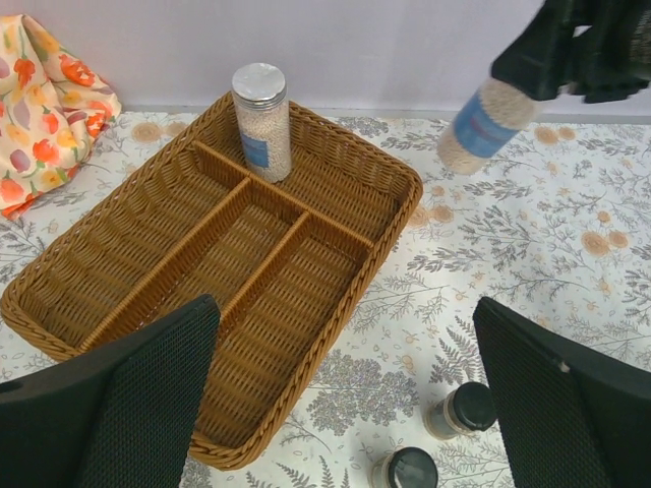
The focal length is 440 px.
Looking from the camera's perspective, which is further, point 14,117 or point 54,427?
point 14,117

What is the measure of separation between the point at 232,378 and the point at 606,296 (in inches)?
18.99

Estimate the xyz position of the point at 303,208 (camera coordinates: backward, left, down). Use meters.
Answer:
(-0.511, 0.024, -0.040)

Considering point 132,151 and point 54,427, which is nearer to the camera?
point 54,427

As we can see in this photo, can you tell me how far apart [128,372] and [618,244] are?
0.681 metres

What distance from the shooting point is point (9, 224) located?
0.535 m

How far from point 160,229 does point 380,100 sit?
1.265 feet

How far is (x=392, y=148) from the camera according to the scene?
2.120ft

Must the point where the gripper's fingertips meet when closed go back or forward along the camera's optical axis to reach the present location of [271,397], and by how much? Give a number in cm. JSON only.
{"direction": "forward", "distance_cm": 30.3}

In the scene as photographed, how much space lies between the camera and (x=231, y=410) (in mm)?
443

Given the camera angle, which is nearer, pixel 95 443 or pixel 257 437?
pixel 95 443

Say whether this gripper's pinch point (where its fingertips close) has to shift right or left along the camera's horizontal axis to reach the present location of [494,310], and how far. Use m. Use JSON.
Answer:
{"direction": "right", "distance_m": 0.043}

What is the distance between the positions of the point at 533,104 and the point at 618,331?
0.335 metres

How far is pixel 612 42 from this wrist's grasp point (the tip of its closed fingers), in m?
0.274

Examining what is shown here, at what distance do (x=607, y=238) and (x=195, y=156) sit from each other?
577 mm

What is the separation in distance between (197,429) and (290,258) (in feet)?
0.688

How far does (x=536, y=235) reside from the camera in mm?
590

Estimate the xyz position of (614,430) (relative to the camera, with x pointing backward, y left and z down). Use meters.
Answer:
(-0.068, -0.048, 0.031)

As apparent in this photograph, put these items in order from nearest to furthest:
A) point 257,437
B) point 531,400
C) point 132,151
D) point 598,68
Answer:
point 531,400 → point 598,68 → point 257,437 → point 132,151

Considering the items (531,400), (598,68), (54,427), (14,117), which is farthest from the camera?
(14,117)

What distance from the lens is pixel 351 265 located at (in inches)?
21.09

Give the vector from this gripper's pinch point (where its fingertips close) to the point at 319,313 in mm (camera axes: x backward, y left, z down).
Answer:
(-353, 13, 59)

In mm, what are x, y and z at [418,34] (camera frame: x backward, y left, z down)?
(-588, -127, -286)

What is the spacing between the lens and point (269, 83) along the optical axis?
0.465m

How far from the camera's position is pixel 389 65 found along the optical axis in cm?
63.3

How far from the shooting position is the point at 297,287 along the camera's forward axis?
51.6 cm

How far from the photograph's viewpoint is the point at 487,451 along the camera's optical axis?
0.448 m
